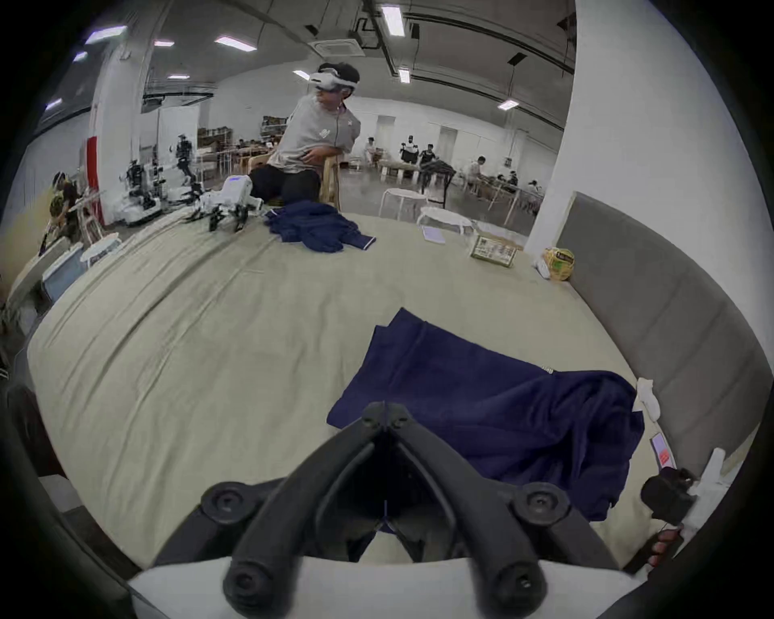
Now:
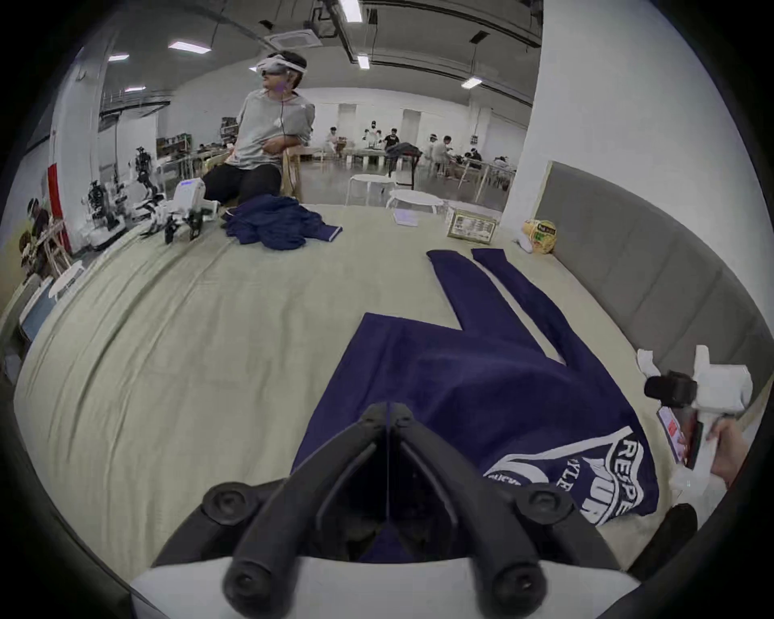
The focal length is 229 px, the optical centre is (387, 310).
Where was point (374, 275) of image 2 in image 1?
[402, 284]
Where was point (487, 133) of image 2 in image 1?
[521, 156]
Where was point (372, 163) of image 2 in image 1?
[406, 177]
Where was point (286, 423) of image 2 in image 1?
[315, 393]
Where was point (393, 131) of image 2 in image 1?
[430, 146]
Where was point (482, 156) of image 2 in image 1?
[515, 179]
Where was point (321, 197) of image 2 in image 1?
[356, 206]
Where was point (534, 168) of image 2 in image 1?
[559, 197]
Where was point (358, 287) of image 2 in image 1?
[387, 292]
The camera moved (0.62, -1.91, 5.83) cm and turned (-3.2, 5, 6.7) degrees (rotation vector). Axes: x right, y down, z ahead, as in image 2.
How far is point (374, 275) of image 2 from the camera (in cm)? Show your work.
In image 1: (402, 284)
Lens distortion: small
Without the rotation = (402, 284) rotated by (3.2, -5, -6.7) degrees = (378, 271)
Shift in x = 378 - 374 = 4 px, too small to triangulate
Depth ≈ 44.4 cm
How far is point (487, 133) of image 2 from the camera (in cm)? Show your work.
In image 1: (521, 156)
Lens distortion: too large to triangulate
Depth ≈ 588.1 cm
